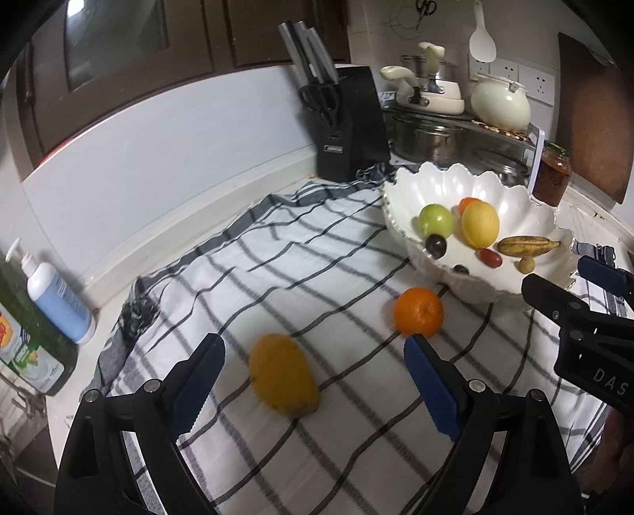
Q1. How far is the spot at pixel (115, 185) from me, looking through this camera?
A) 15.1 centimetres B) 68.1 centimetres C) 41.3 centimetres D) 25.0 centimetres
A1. D

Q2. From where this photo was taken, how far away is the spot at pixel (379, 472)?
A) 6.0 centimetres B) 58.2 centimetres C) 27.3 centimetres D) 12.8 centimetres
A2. D

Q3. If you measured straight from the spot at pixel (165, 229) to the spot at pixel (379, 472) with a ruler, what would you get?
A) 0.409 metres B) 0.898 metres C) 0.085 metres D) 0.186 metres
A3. A

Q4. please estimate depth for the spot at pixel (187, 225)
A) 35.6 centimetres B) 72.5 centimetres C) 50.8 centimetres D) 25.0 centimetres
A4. A

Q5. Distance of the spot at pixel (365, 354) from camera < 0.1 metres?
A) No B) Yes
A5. A

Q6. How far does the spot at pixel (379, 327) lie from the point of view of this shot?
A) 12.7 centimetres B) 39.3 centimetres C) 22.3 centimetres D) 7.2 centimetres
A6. C

